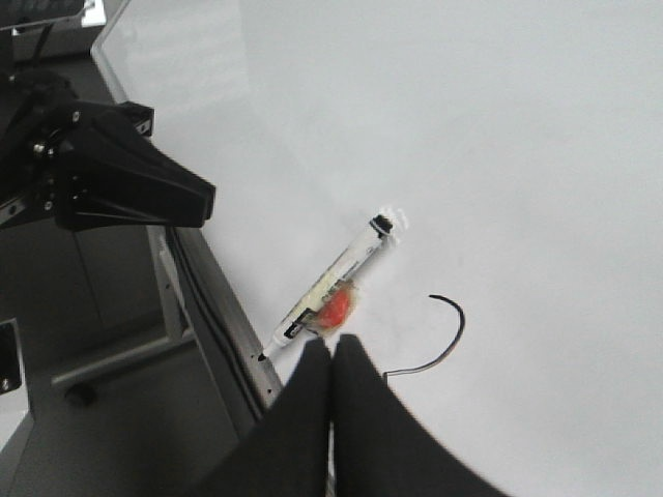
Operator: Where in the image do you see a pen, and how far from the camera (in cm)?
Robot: (342, 281), 33.6 cm
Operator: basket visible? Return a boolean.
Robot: false
